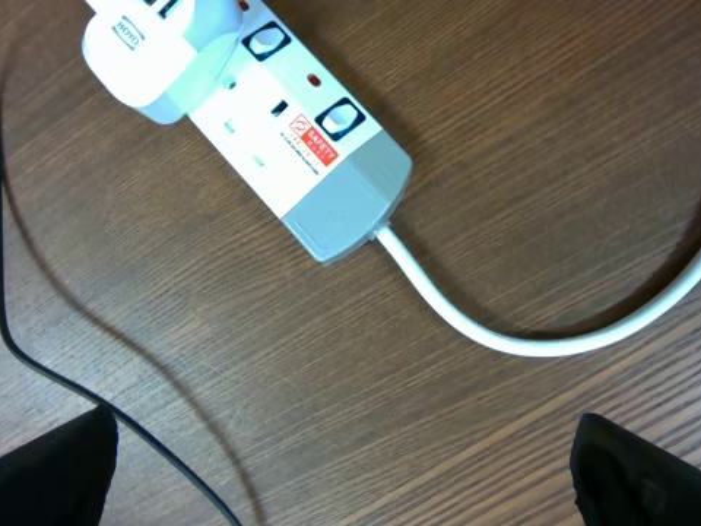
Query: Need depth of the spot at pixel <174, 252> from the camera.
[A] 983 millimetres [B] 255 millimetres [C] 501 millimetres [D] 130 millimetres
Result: [B] 255 millimetres
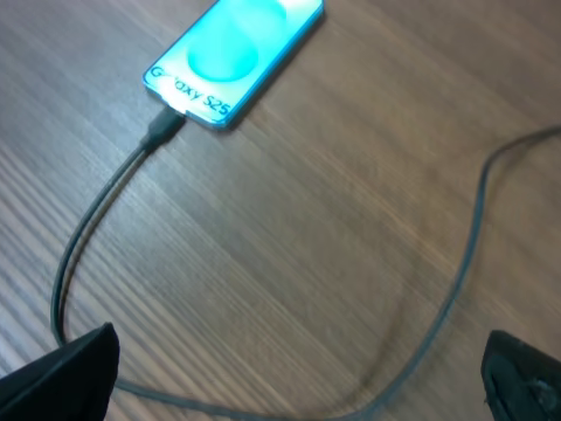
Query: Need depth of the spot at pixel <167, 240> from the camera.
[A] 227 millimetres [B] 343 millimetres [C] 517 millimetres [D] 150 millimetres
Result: [A] 227 millimetres
